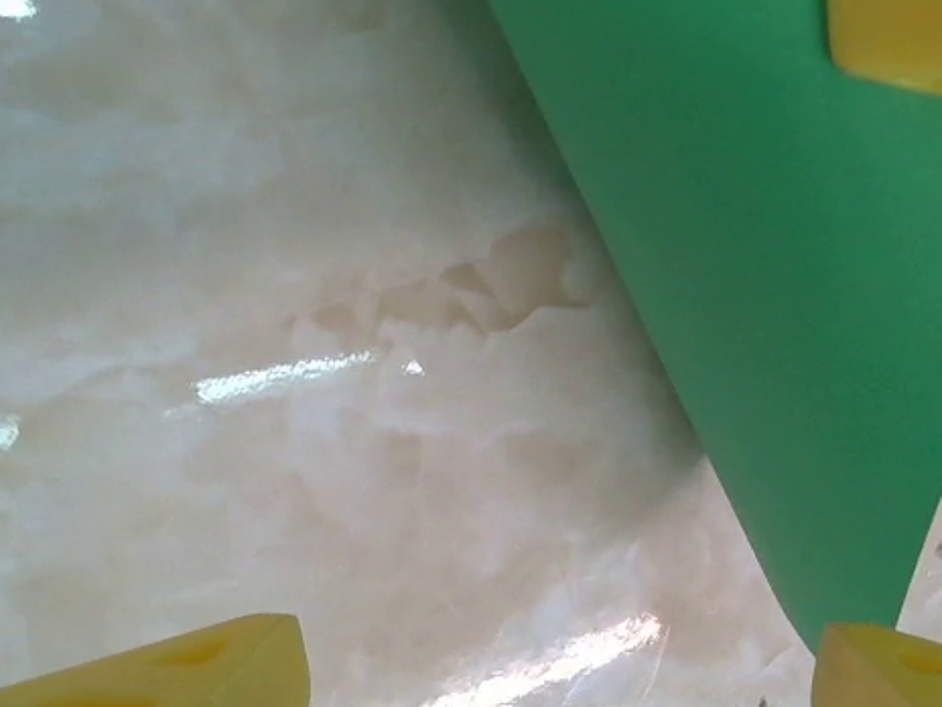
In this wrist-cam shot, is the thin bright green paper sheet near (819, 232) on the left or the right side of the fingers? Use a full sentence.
In the photo, the thin bright green paper sheet near (819, 232) is found to the right of the gripper.
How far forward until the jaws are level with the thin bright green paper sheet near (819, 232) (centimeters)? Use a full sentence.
Looking down the gripper's axis, the fingertips are behind the thin bright green paper sheet near (819, 232) by 5.3 cm.
